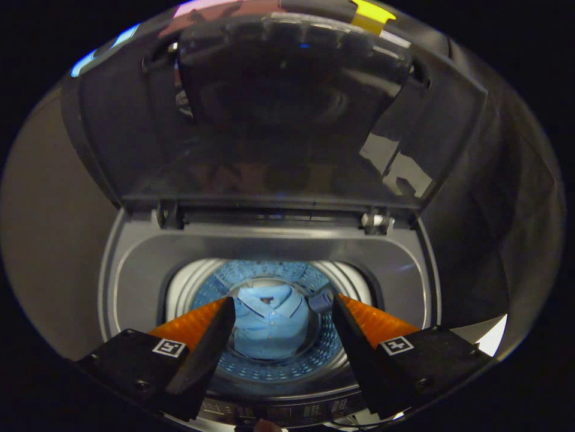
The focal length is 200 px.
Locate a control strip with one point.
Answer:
(280, 413)

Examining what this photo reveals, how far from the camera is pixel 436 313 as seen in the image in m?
0.150

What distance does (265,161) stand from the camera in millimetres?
161

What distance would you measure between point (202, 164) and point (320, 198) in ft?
0.393

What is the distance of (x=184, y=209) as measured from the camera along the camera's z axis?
0.632 ft

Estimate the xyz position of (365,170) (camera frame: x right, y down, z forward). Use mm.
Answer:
(73, -50, 170)

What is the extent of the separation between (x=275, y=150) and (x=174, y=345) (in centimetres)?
16.5

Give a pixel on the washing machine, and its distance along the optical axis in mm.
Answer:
[268,249], 209 mm

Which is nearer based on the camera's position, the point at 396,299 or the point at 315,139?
the point at 315,139

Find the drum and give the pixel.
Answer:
[315,354]

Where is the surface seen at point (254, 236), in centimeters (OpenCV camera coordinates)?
(-3.2, 2.2, 18.8)

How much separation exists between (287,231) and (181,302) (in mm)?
171

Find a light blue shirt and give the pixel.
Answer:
(268, 326)

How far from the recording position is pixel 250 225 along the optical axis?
197 millimetres

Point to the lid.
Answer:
[280, 119]

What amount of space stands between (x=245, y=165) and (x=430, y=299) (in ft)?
0.853

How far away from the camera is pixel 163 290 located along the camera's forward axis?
0.629 feet

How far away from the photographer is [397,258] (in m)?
0.198

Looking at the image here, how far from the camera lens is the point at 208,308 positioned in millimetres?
117

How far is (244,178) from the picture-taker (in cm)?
17.3

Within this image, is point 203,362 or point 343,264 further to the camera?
point 343,264

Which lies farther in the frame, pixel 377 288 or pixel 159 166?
pixel 377 288
